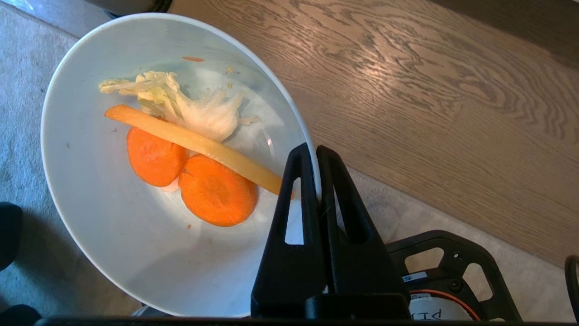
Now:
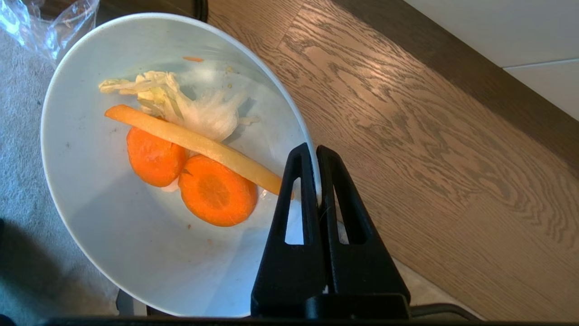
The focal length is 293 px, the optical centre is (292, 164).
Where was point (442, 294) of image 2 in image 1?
[447, 218]
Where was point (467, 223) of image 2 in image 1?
[458, 135]
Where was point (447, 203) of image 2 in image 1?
[432, 117]
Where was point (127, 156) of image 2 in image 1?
moved
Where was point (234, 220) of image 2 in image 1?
moved
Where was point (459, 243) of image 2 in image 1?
[455, 158]
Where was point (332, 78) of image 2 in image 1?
[294, 12]
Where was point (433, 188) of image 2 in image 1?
[414, 103]
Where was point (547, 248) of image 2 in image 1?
[550, 147]
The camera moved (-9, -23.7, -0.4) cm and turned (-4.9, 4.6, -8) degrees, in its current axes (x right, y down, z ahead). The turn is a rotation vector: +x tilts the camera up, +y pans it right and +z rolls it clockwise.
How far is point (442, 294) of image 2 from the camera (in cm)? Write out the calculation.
In image 1: (447, 218)
Lens distortion: small
With the camera's turn undone = (447, 218) rotated by (4.9, -4.6, 8) degrees = (409, 209)
Disparity in y = 209 - 294 = -85 px
Pixels from centre = 209 - 164 = 45 px
Depth = (focal length * move down - pixels from centre * move ahead) / disparity = (293 * (-23.7) - 45 * (-0.4)) / (-85) = (-6944.1 - (-18)) / (-85) = -6926.1 / (-85) = 81.5 cm
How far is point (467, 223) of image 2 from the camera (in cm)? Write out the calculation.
In image 1: (458, 135)
Lens distortion: small
With the camera's turn undone = (458, 135) rotated by (4.9, -4.6, 8) degrees = (434, 132)
Disparity in y = 132 - 223 = -91 px
Pixels from centre = 132 - 164 = -32 px
Depth = (focal length * move down - pixels from centre * move ahead) / disparity = (293 * (-23.7) - (-32) * (-0.4)) / (-91) = (-6944.1 - 12.8) / (-91) = -6956.9 / (-91) = 76.4 cm
